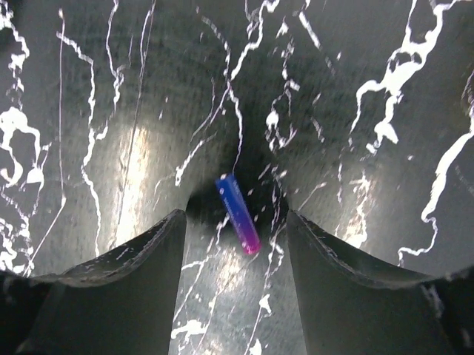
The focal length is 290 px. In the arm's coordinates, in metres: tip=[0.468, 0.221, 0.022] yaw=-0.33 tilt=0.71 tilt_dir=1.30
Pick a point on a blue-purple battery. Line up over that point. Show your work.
Blue-purple battery: at (238, 223)
Going straight down, the gripper lands at: (236, 217)
Offset right in the picture ≈ 0.000 m
Offset up in the picture ≈ -0.003 m
Picture right, in the arm's axes = (cos(yaw), sin(yaw)) = (cos(-0.33), sin(-0.33)) = (0.946, -0.324)
Picture up, in the arm's axes = (-sin(yaw), cos(yaw)) = (0.324, 0.946)
Move = offset right · picture right + offset up · picture up = 0.000 · (0.946, -0.324) + (-0.003) · (0.324, 0.946) = (-0.001, -0.003) m
Goal = tip + move = (0.468, 0.221) + (-0.001, -0.003) = (0.467, 0.218) m
Length of the move = √((-0.001)² + (-0.003)²) = 0.003 m
Already lined up (within 0.02 m)? 0.003 < 0.02, so yes
